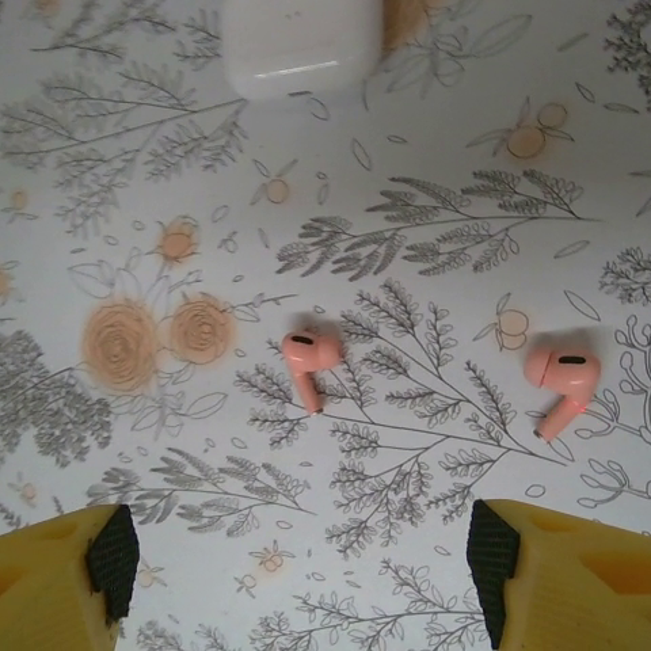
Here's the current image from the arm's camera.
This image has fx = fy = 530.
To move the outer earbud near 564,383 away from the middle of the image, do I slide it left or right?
right
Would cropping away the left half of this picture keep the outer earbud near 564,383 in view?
yes
